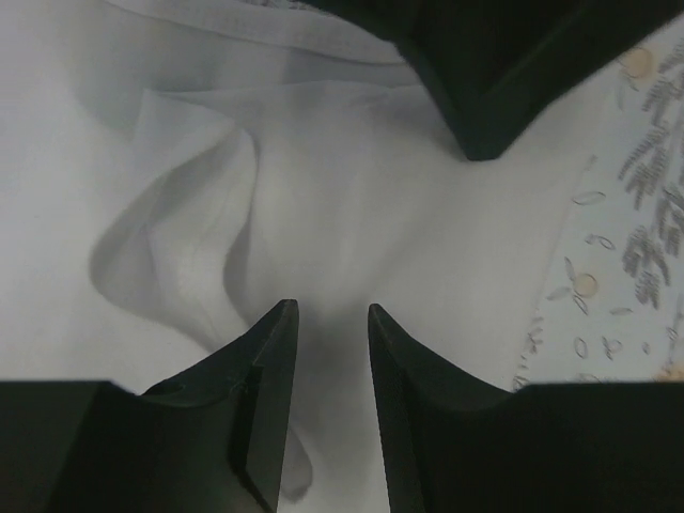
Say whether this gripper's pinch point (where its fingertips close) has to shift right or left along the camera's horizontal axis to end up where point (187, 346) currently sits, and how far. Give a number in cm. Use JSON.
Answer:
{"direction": "left", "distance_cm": 5.5}

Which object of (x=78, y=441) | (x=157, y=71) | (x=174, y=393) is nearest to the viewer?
(x=78, y=441)

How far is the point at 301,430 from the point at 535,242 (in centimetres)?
11.9

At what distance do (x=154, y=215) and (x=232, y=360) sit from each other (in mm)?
91

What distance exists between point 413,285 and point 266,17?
11.6cm

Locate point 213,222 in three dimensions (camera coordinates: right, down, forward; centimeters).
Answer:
(-4.6, -1.4, 16.0)

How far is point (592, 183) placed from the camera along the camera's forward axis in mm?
164

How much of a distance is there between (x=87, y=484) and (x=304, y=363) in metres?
0.14

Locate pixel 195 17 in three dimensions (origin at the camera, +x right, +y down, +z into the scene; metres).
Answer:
(-0.052, -0.090, 0.155)

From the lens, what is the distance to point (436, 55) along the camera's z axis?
0.293 ft

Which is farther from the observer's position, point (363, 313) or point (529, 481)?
point (363, 313)

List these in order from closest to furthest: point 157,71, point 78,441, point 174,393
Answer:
point 78,441 < point 174,393 < point 157,71

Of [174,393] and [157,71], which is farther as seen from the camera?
[157,71]

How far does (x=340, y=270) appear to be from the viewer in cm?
16.2

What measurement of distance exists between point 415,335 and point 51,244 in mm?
144

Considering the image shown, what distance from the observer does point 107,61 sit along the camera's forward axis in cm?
15.5

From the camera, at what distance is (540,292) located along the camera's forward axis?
0.17 meters

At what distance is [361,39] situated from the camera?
0.16 meters

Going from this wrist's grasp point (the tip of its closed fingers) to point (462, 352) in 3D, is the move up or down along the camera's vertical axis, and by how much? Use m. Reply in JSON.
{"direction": "down", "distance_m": 0.019}

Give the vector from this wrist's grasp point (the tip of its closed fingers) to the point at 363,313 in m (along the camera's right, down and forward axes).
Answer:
(0.013, 0.003, 0.014)

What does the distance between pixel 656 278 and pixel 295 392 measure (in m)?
0.15

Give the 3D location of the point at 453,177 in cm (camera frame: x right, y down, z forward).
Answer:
(4.6, -3.2, 16.2)

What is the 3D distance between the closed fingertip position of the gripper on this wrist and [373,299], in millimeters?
22

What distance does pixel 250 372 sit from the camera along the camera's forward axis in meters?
0.08

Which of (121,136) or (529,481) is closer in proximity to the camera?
(529,481)

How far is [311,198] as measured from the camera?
0.526 feet

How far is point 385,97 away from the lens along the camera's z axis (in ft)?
0.52
